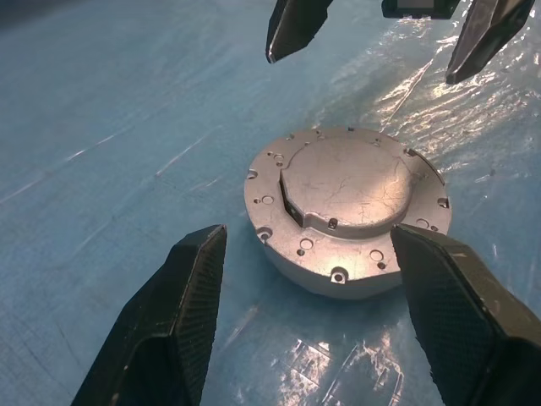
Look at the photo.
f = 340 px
How far is the spot at pixel [172, 356] from where the picture was taken? roughly 6.3 cm
Any idea how far the spot at pixel [91, 147] is from the spot at pixel [281, 93]? roughly 15.2 cm
does the camera sit more than 20 cm from the spot at pixel [368, 269] no
What is the depth value of the spot at pixel [243, 74]? roughly 29.7 cm
